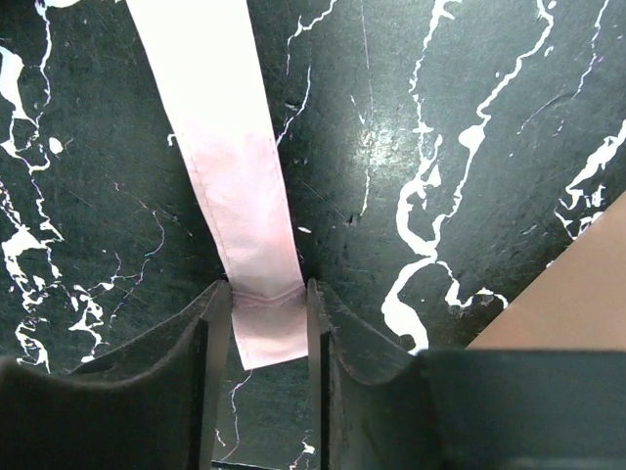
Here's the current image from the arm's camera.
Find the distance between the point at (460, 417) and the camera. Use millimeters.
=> roughly 31 mm
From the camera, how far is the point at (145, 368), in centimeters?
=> roughly 7.1 cm
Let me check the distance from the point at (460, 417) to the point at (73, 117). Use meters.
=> roughly 0.126 m
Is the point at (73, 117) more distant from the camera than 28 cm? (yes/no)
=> no
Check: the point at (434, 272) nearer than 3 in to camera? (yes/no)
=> no
